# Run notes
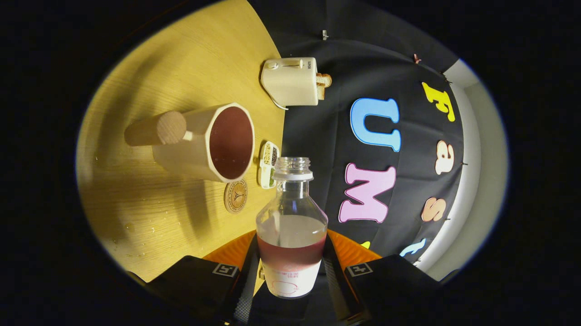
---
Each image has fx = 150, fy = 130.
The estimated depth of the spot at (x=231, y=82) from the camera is 235 millimetres.
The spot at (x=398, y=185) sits 659 millimetres from the camera.
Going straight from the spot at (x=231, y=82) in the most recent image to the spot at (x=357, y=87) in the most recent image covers 688 millimetres.
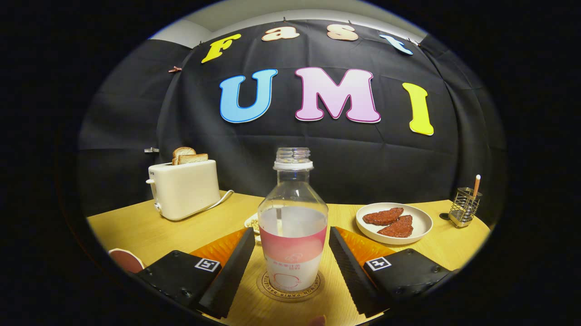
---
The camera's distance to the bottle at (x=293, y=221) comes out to 101 millimetres.
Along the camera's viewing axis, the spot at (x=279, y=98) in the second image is 538 millimetres out.
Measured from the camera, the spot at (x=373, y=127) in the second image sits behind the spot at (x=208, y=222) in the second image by 183 millimetres.
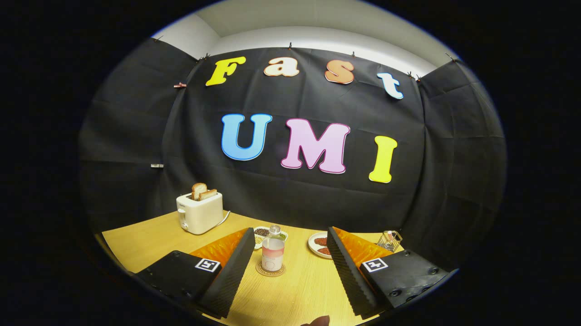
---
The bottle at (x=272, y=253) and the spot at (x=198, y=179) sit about 799 millimetres from each other.
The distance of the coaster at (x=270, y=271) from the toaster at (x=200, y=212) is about 349 millimetres.
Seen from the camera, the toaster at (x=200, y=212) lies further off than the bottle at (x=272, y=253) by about 155 millimetres.
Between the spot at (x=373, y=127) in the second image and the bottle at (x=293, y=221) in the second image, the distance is 529 millimetres.
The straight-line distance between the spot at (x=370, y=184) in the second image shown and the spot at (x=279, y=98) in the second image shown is 525 millimetres.
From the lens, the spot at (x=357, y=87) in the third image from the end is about 641 millimetres away.
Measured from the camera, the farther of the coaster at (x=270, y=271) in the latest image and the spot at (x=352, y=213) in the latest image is the spot at (x=352, y=213) in the latest image.
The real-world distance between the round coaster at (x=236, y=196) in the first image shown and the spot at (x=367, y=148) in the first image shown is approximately 637 millimetres.
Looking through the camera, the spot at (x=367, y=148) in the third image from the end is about 666 millimetres away.
